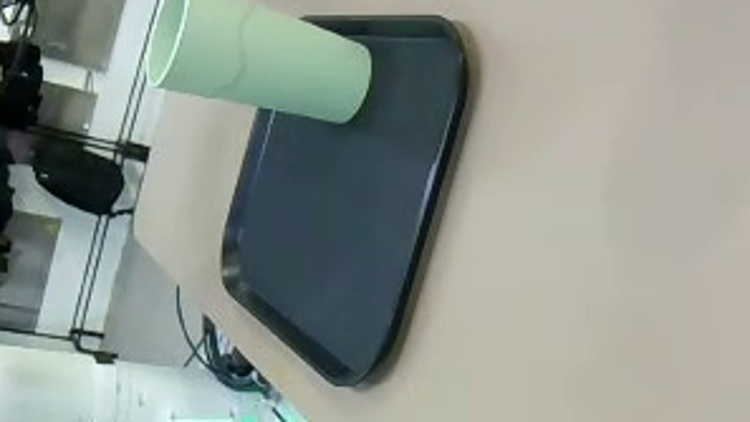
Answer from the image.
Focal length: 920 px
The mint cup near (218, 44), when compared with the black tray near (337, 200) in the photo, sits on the left.
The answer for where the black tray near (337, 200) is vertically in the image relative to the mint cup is down.
